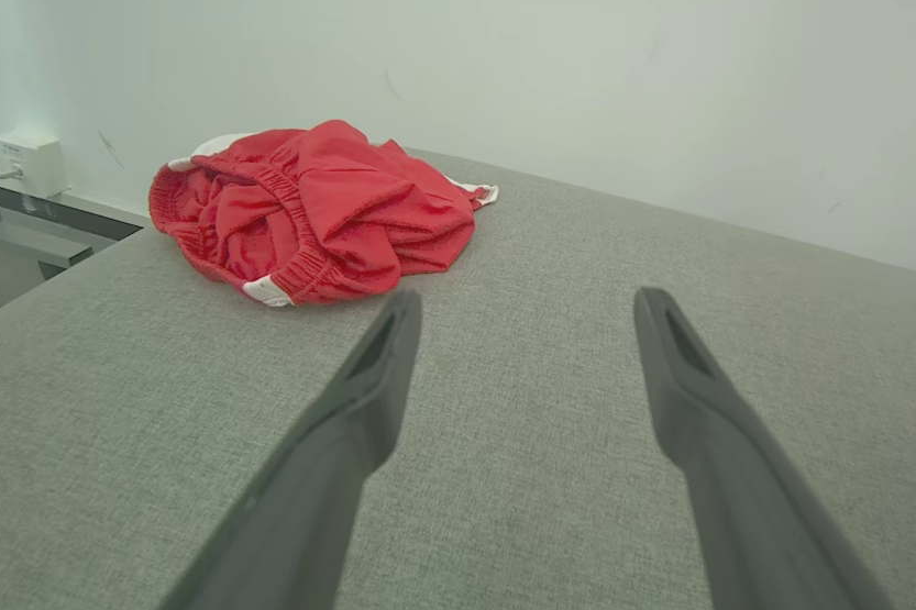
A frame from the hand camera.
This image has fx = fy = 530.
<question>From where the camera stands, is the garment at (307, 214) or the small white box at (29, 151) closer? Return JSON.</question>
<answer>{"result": "garment"}</answer>
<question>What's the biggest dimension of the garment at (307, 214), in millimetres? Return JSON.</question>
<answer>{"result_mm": 229}</answer>
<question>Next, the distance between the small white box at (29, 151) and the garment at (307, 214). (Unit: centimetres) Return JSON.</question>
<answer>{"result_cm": 78.0}</answer>
